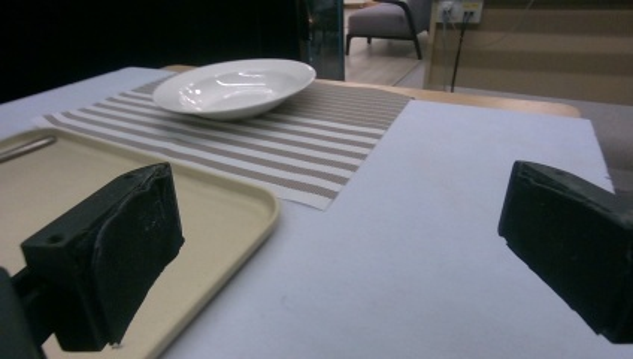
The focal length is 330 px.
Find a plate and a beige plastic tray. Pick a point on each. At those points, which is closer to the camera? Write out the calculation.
Plate: pixel (232, 90), depth ≈ 48.4 cm
Beige plastic tray: pixel (229, 210), depth ≈ 25.6 cm
Comparison: 25.6 < 48.4
Closer: beige plastic tray
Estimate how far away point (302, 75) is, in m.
0.449
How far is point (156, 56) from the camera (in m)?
0.968
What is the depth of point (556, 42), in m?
1.215
